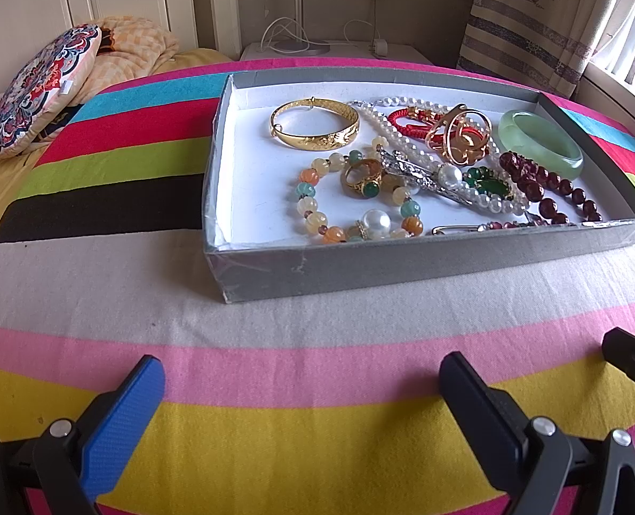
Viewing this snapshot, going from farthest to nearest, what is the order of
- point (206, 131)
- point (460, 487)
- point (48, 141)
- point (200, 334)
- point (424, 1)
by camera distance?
1. point (424, 1)
2. point (48, 141)
3. point (206, 131)
4. point (200, 334)
5. point (460, 487)

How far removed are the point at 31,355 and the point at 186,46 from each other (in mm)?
918

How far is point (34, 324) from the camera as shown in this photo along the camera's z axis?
0.110 meters

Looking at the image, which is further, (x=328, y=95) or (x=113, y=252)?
(x=328, y=95)

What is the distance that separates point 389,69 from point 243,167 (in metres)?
0.142

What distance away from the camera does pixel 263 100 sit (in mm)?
213

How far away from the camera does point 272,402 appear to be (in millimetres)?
103

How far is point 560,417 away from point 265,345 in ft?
0.415

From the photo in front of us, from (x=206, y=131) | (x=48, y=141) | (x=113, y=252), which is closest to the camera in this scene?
(x=113, y=252)

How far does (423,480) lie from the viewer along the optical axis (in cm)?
8.6

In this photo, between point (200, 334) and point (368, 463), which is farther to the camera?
point (200, 334)

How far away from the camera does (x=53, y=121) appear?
1.497 feet

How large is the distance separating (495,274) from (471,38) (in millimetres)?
745

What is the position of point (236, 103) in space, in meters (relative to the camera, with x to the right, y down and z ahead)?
(-0.055, -0.108, 0.208)

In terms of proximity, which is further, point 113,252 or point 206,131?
point 206,131

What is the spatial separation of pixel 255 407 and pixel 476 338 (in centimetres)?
8.9

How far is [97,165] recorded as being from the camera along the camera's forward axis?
0.594 ft

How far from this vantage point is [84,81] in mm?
482

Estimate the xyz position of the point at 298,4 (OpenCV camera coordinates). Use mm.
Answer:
(-39, -664, 673)

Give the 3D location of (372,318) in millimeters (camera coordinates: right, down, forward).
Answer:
(21, 23, 124)

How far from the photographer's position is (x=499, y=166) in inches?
7.25

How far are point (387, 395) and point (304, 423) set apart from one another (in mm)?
30

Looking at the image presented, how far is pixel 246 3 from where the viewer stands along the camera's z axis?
66.9 cm
